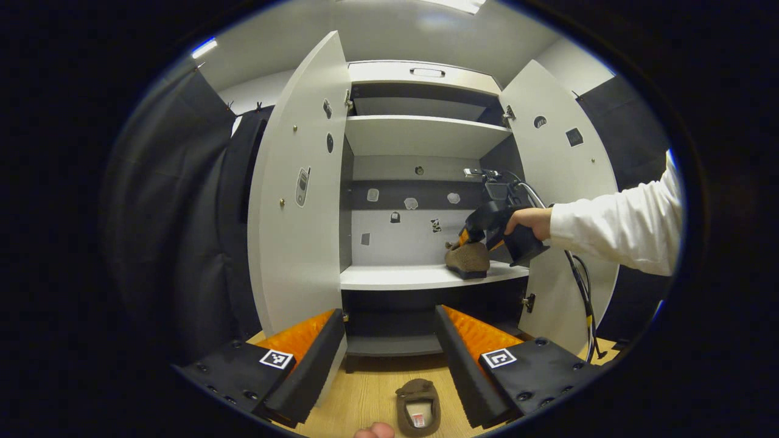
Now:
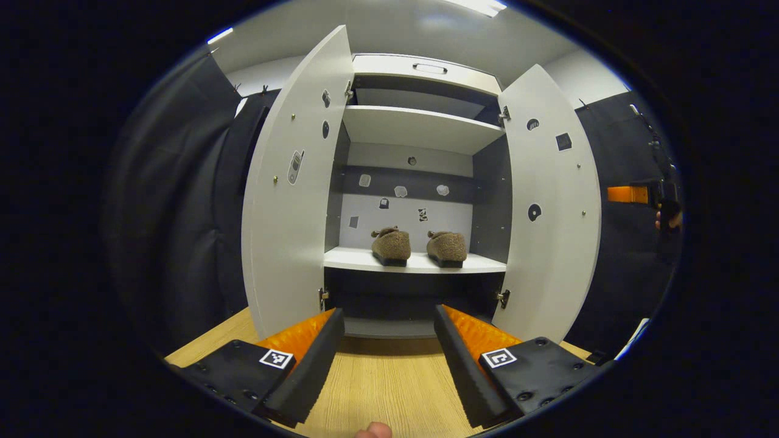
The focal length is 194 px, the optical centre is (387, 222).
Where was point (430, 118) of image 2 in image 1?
[432, 126]
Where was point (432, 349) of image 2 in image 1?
hidden
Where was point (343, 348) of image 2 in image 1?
[364, 367]
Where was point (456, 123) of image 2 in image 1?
[457, 129]
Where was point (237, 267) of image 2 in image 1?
[250, 288]
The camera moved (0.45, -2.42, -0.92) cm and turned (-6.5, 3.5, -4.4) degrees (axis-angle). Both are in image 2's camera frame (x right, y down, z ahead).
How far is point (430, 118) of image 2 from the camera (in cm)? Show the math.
Same point in image 1: (432, 126)
Lens distortion: too large to triangulate
Estimated depth ≈ 43.0 cm
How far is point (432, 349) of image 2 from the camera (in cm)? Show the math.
Same point in image 1: hidden, so can't triangulate
Estimated depth ≈ 45.2 cm
